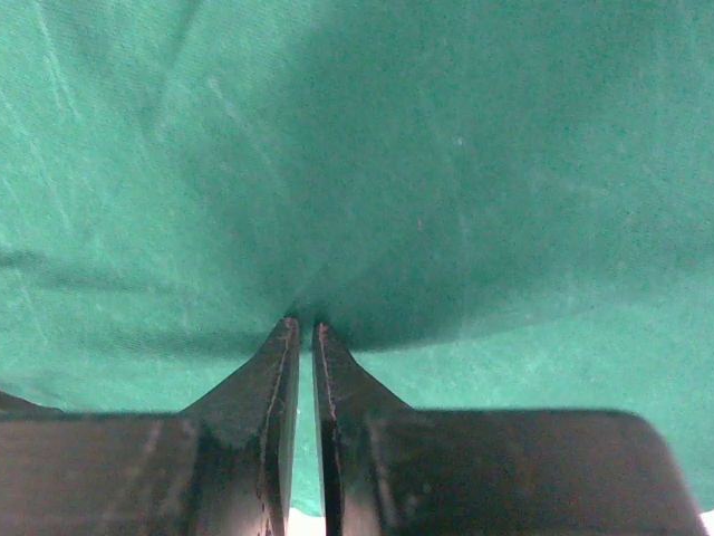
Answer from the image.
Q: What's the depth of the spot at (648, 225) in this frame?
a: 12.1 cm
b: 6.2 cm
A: a
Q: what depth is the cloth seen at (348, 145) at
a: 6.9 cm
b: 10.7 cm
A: b
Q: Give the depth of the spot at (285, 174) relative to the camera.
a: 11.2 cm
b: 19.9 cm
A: a
